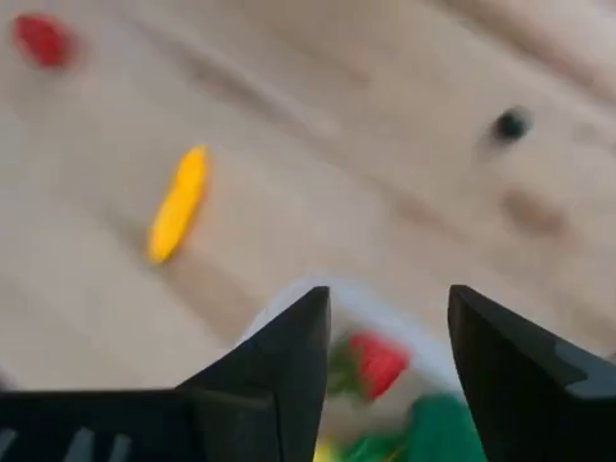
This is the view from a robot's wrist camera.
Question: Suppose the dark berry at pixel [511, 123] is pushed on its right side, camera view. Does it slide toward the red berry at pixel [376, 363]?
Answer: Yes

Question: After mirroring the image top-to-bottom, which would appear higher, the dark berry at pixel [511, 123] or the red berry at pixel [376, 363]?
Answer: The red berry

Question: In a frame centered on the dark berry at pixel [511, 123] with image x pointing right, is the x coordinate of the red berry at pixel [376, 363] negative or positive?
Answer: Negative

